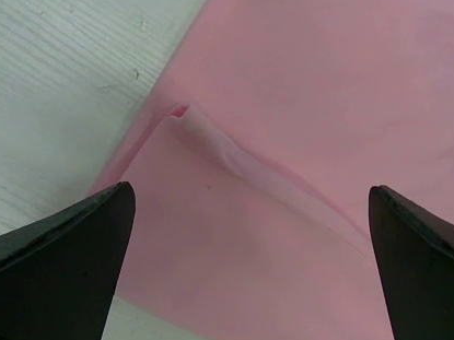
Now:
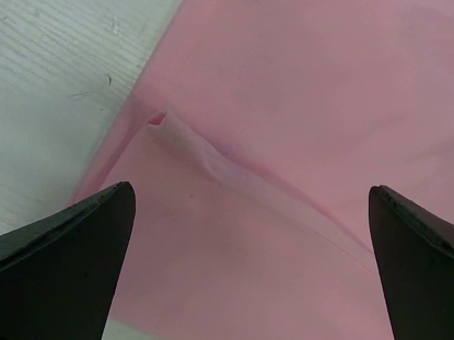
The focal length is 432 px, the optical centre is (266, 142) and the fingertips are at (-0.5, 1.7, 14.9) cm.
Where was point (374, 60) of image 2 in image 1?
[388, 63]
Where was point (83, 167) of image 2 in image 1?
[105, 159]
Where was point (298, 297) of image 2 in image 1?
[307, 291]
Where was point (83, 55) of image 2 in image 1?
[113, 50]
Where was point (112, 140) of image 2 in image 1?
[135, 131]
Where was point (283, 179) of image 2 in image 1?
[297, 175]
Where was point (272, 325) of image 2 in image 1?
[282, 317]
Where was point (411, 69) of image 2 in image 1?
[426, 72]
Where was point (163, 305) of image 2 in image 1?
[178, 293]
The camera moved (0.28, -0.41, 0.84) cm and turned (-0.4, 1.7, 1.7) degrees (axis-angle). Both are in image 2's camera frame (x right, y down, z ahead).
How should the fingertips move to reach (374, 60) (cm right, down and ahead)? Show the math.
Same point in image 1: (388, 63)
Lens distortion: small
Corrected for the turn = (388, 63) rotated by (0.4, -1.7, -1.7) degrees = (372, 57)
Disparity in y = 57 - 60 = -3 px, too small to triangulate
Depth: about 27.8 cm
Right of the camera = (x - centre x) * depth / focal length = (374 - 266) * 27.8 / 432 = 7.0 cm
Down from the camera = (y - centre y) * depth / focal length = (60 - 142) * 27.8 / 432 = -5.3 cm
From the fingertips = (right, down, depth) - fingertips = (7.0, -5.3, 27.8) - (-0.5, 1.7, 14.9) = (7.5, -7.0, 12.9) cm
Is that point where the fingertips would close? no
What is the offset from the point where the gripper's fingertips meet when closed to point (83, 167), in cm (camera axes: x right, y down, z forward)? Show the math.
Same point in image 1: (105, 159)
Lens distortion: small
Corrected for the turn = (105, 159) rotated by (0.4, -1.7, -1.7) degrees = (91, 161)
Disparity in x = 91 - 83 = 8 px, too small to triangulate
Depth: about 21.7 cm
Right of the camera = (x - centre x) * depth / focal length = (83 - 266) * 21.7 / 432 = -9.2 cm
Down from the camera = (y - centre y) * depth / focal length = (167 - 142) * 21.7 / 432 = 1.3 cm
From the fingertips = (right, down, depth) - fingertips = (-9.2, 1.3, 21.7) - (-0.5, 1.7, 14.9) = (-8.7, -0.4, 6.8) cm
Is that point where the fingertips would close? no
